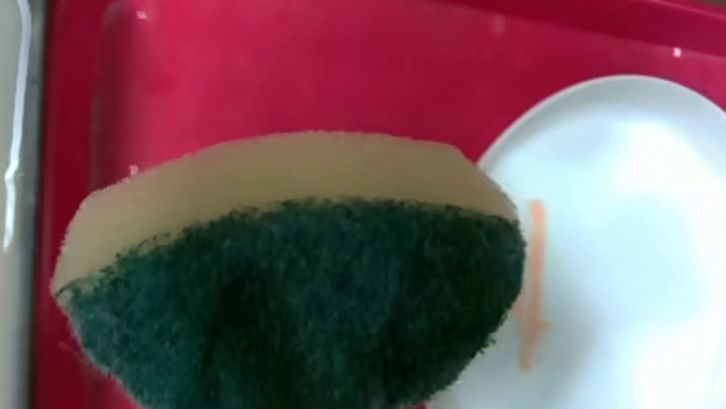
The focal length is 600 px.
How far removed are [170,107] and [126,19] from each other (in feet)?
0.096

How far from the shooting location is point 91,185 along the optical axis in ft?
0.580

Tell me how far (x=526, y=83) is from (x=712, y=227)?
0.115 meters

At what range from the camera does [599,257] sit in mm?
252

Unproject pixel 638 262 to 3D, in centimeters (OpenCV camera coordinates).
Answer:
(11.7, 2.5, 26.0)

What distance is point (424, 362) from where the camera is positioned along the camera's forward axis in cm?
7.7

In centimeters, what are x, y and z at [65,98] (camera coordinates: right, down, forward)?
(-8.5, -3.0, 16.6)

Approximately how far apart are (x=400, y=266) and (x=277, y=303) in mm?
15

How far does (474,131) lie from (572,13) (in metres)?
0.062

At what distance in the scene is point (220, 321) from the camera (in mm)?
69

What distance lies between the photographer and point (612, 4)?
241 millimetres

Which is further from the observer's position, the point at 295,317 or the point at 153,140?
the point at 153,140

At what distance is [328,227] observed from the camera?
69mm

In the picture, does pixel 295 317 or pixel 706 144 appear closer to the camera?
pixel 295 317

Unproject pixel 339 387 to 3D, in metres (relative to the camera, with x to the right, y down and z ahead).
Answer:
(-0.003, 0.022, 0.072)

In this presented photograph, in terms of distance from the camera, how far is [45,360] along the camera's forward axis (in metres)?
0.164

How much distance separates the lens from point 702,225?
0.273m

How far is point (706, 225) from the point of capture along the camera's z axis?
27.4 cm

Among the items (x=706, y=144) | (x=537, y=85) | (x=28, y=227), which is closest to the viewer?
(x=28, y=227)

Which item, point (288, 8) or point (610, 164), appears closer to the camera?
point (288, 8)

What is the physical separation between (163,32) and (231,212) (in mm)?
136

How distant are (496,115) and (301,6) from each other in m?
0.085

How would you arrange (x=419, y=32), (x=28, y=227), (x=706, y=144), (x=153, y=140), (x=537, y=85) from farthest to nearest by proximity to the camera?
1. (x=706, y=144)
2. (x=537, y=85)
3. (x=419, y=32)
4. (x=153, y=140)
5. (x=28, y=227)
